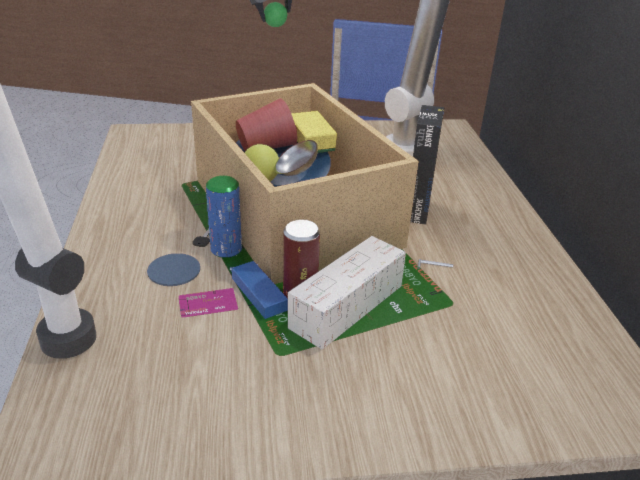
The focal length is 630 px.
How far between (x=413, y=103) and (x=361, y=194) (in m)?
0.396

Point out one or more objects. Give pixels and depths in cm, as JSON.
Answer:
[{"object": "can", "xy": [299, 253], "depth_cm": 90.0}, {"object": "sponge", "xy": [315, 130], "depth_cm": 117.9}]

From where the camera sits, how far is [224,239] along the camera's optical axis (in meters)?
1.043

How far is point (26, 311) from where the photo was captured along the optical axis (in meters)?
2.260

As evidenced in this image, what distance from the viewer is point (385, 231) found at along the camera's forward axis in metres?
1.068

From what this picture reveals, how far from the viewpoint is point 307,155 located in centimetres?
111.1

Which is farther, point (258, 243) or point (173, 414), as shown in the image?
point (258, 243)

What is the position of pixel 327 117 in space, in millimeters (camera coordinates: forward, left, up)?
(1248, -15, 242)

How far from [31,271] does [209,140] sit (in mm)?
443

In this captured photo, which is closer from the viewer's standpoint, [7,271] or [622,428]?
[622,428]

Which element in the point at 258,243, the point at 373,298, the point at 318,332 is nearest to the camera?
the point at 318,332

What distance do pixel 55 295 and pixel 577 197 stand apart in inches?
35.74

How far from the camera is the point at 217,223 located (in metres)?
1.026

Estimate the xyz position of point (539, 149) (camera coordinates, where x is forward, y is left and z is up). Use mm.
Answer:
(1317, -458, 189)

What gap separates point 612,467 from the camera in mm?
772

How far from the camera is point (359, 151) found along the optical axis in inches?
45.73

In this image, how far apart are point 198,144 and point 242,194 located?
0.236 m

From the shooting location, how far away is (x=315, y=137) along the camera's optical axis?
1164 mm
